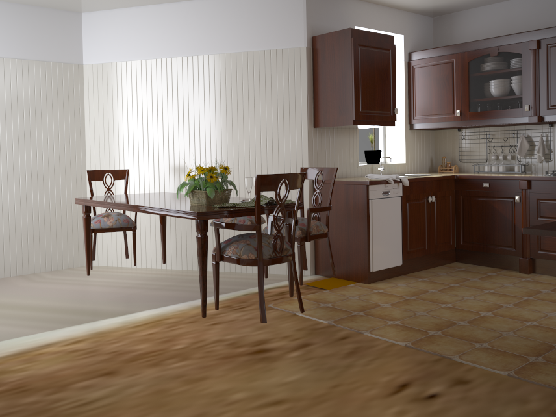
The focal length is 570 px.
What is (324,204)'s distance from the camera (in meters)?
4.86

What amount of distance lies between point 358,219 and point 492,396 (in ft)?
7.23

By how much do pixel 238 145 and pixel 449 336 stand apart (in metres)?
2.52

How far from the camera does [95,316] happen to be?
3801mm

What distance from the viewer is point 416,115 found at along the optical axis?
5.72 meters

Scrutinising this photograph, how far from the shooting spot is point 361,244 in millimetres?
4597

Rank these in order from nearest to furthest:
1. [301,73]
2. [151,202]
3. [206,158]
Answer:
[151,202] → [301,73] → [206,158]

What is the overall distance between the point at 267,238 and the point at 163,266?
99.8 inches

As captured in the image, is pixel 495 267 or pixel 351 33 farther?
pixel 495 267

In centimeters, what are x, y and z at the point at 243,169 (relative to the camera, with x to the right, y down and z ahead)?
(-30, -34, 505)

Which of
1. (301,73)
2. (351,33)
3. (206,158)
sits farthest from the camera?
(206,158)

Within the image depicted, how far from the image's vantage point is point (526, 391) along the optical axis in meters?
2.57

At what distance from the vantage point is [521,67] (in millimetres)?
4902

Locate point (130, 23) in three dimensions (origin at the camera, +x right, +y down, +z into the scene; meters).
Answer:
(-1.38, -1.73, 5.24)

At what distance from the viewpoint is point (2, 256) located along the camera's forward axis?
5040mm

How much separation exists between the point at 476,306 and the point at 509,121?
194 cm

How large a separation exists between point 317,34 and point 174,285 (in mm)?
2439

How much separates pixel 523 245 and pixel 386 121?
1530mm

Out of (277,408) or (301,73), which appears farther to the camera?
(301,73)

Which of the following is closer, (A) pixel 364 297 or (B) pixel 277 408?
(B) pixel 277 408

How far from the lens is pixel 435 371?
281 cm

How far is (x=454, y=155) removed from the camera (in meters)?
5.96

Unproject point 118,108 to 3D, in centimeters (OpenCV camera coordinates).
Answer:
(-151, -94, 534)
